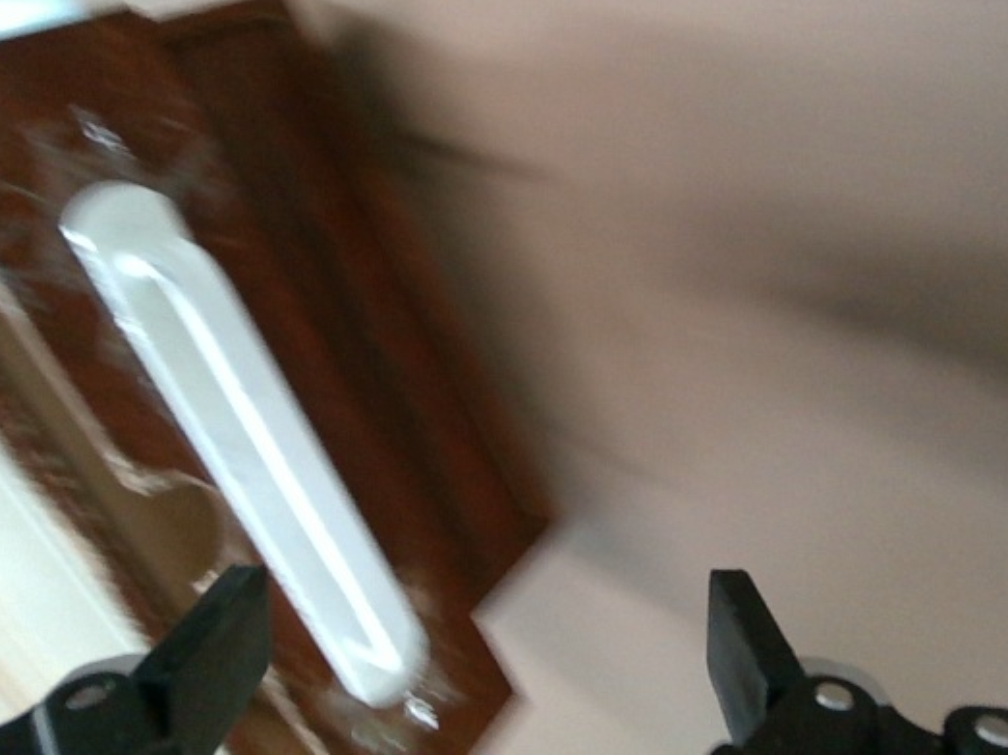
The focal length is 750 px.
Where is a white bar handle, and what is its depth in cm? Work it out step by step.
Location: (246, 429)
Opposite edges: (207, 465), (300, 409)
Size in the image = sqrt((300 - 207)^2 + (465 - 409)^2) = 109 px
Real size ≈ 4.6 cm
Depth = focal length * real size / size in the image = 750 * 4.6 / 109 = 31.7 cm
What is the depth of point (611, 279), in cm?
35.5
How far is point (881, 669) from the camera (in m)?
0.37
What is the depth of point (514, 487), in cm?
48.1
